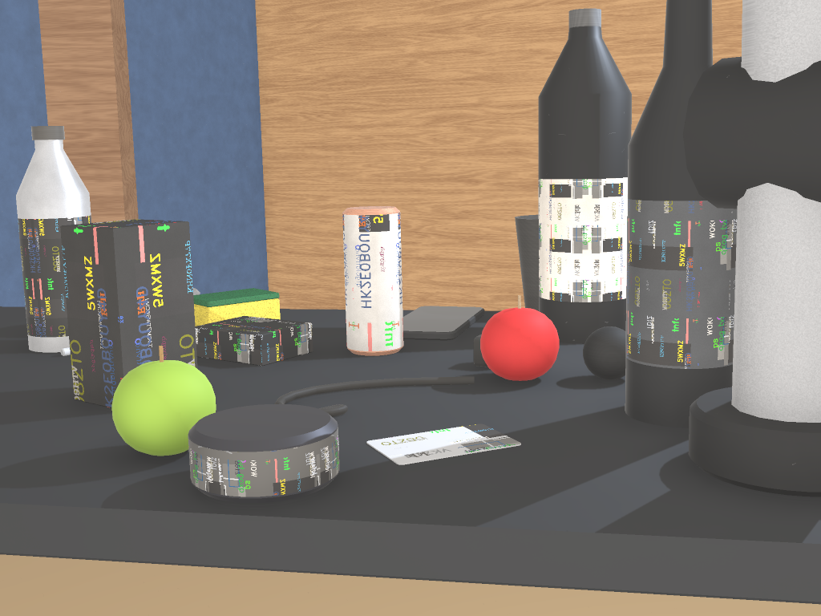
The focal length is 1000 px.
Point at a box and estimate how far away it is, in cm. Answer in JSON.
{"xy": [126, 300], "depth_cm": 73.0}
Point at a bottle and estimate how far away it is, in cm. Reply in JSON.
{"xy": [584, 185], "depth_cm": 92.4}
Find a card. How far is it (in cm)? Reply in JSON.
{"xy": [442, 443], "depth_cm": 63.7}
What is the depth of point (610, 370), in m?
0.784
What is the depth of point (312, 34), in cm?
430.8
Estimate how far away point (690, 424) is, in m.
0.586
